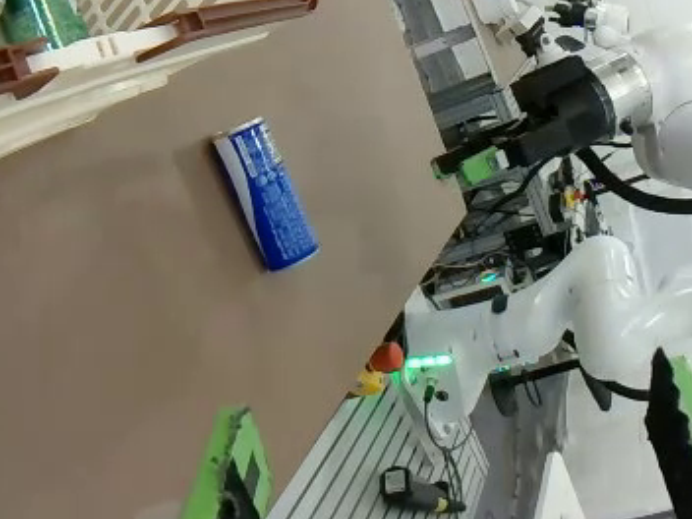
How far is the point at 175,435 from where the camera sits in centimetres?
50.3

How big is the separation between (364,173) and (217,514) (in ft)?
2.674

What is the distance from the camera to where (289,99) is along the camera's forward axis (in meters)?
0.788

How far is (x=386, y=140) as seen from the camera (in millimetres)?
1000

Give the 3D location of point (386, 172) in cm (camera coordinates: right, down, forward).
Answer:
(5.5, -12.0, 97.0)

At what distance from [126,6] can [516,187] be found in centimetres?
244.9

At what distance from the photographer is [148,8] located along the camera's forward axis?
438 mm

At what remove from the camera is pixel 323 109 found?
0.853 m

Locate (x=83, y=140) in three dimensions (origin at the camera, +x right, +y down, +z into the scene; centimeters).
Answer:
(-19.4, -8.5, 49.5)

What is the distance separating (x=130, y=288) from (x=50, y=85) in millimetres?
281

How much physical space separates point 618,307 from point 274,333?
55.9cm

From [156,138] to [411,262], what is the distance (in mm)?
486

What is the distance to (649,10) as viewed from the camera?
383.1 cm

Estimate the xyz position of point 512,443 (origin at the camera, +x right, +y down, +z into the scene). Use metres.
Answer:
(0.953, 1.083, 3.985)

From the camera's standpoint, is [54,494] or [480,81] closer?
[54,494]

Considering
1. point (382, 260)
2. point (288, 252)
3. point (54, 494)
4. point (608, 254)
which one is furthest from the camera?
point (608, 254)

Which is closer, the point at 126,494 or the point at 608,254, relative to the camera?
the point at 126,494

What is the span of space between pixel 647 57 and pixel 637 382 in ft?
1.770

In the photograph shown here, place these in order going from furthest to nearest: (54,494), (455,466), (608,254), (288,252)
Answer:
(455,466) > (608,254) > (288,252) > (54,494)

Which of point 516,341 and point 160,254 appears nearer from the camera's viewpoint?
point 160,254

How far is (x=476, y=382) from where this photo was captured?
1.146 m

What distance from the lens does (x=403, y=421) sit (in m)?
1.106

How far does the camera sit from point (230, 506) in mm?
117
